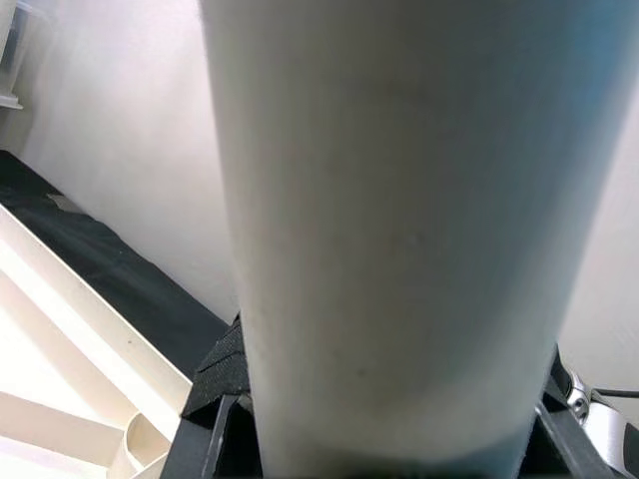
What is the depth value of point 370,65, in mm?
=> 40 millimetres
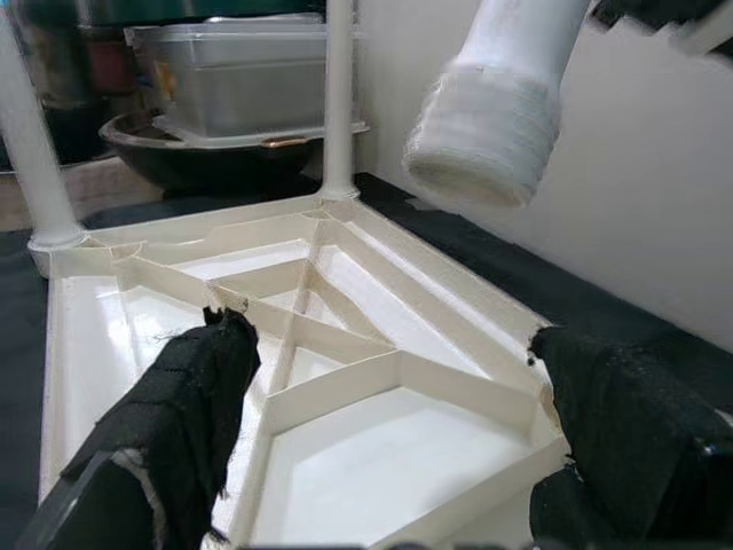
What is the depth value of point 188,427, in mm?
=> 70 millimetres
